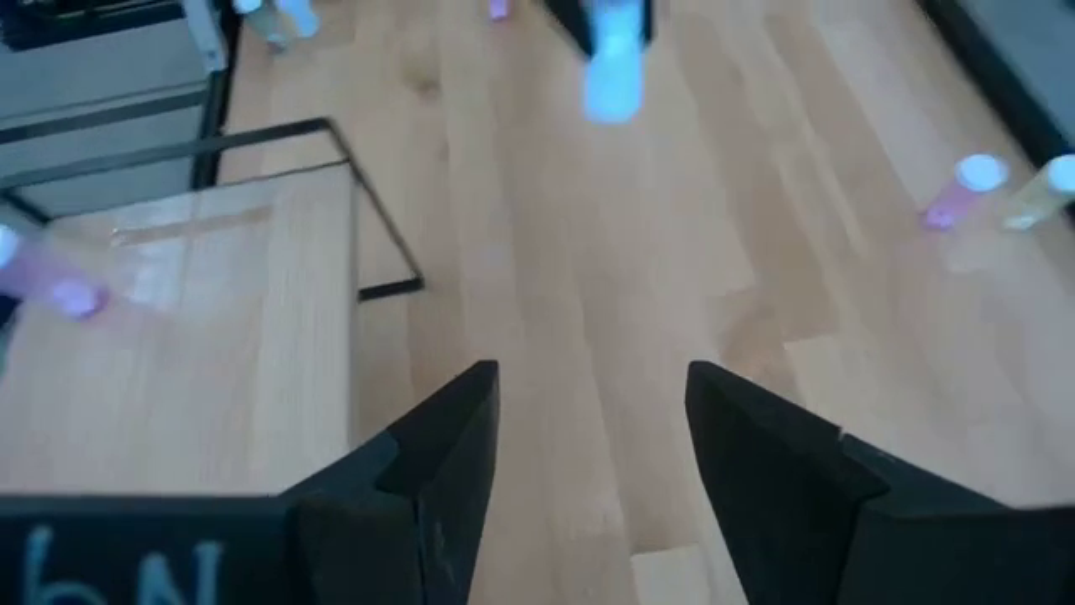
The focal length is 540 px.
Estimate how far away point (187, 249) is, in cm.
31.7
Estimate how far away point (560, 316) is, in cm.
42.8
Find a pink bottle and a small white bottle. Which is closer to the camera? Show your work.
Pink bottle: pixel (42, 279), depth ≈ 27.6 cm
Small white bottle: pixel (1047, 194), depth ≈ 37.6 cm
Depths: 27.6 < 37.6
Closer: pink bottle
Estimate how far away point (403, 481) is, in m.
0.062
